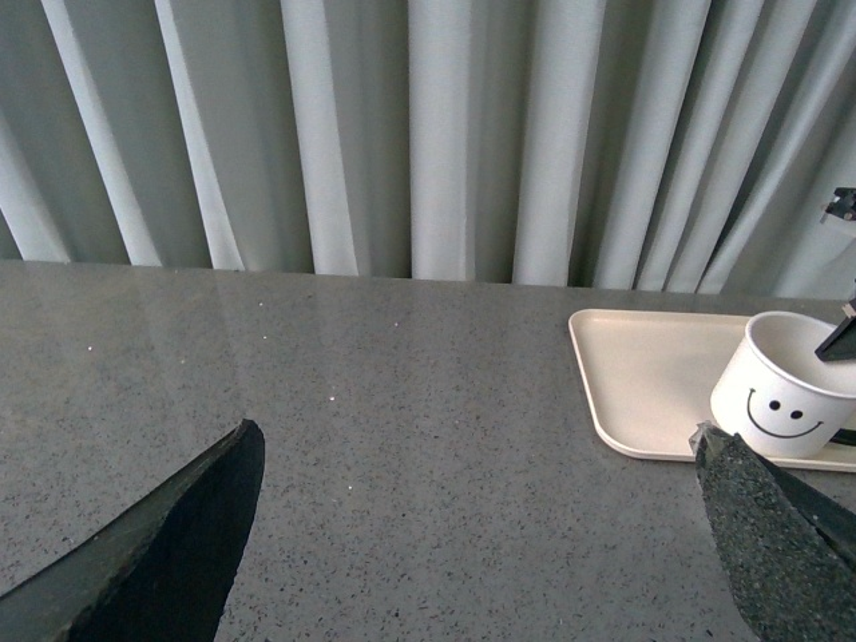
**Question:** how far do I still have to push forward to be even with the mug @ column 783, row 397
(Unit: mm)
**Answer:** 242

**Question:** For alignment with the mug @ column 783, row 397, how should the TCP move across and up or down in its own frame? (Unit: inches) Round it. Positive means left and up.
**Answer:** [-10, -7]

